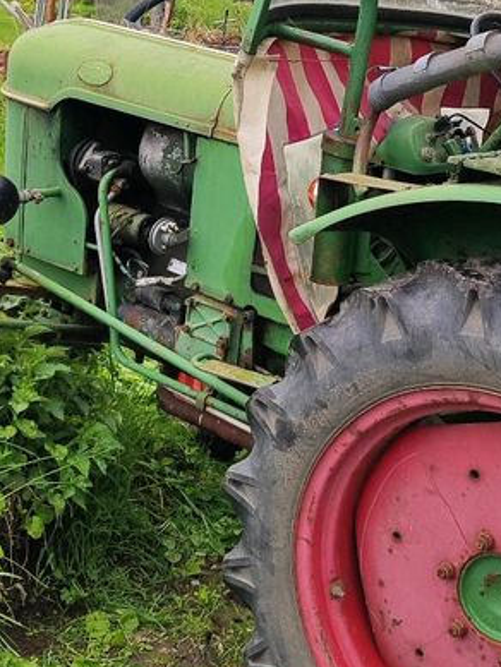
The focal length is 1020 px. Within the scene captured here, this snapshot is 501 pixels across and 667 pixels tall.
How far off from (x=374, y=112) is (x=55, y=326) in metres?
1.59

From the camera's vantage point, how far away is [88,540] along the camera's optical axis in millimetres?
3221

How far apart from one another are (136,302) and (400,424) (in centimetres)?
152

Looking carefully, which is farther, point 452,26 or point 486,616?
point 452,26

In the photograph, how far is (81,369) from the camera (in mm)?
3591

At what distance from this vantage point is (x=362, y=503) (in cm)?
222

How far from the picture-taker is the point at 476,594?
81.8 inches

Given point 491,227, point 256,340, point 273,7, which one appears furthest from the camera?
point 256,340

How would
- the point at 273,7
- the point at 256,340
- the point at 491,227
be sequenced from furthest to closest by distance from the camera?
1. the point at 256,340
2. the point at 273,7
3. the point at 491,227

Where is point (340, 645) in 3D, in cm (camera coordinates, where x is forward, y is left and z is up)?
(221, -20, -67)

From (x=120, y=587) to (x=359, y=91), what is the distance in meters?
1.65

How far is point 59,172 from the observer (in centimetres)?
353

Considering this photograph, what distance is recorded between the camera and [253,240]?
9.38ft

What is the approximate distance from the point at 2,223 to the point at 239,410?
123 cm

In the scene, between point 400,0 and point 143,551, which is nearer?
point 400,0

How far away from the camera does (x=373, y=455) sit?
7.01ft

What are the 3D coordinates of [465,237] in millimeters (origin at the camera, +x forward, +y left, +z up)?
(2137, -463, 207)

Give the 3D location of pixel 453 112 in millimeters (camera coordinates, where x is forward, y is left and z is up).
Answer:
(2705, -554, 604)

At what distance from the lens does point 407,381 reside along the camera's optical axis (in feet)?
6.33

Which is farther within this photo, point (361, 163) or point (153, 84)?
point (153, 84)

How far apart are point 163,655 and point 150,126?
1.59 metres

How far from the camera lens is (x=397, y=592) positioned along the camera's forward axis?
2.18 meters

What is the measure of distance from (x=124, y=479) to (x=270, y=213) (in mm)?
1134
